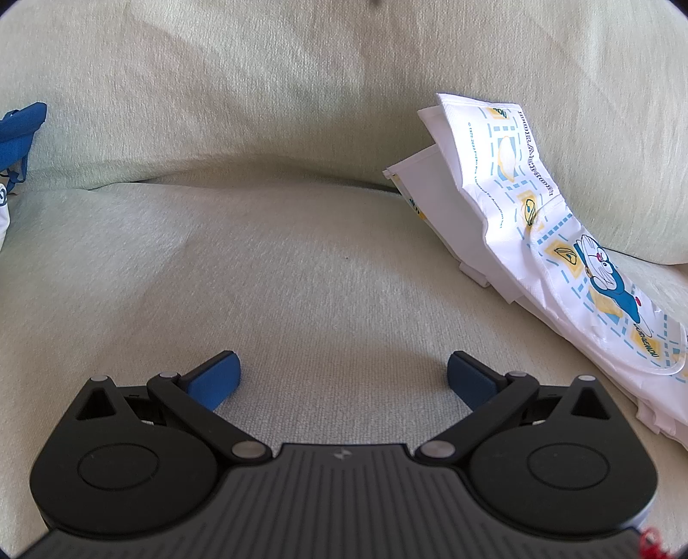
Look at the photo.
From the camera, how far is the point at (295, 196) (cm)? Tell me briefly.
Looking through the camera, the point at (295, 196) is about 24.6 centimetres away.
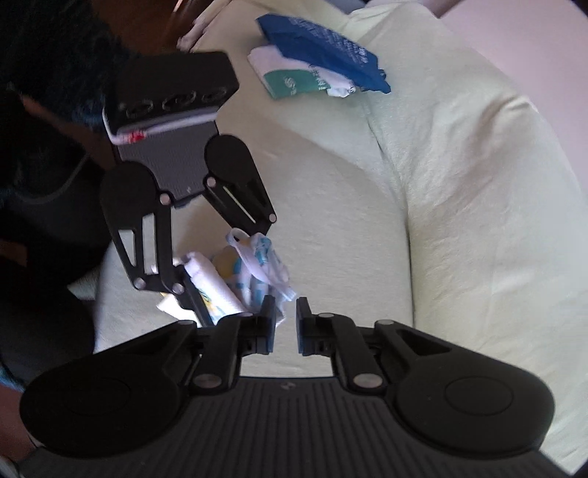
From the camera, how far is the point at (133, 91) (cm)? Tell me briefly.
Looking through the camera, the point at (133, 91) is about 8.6 centimetres away.
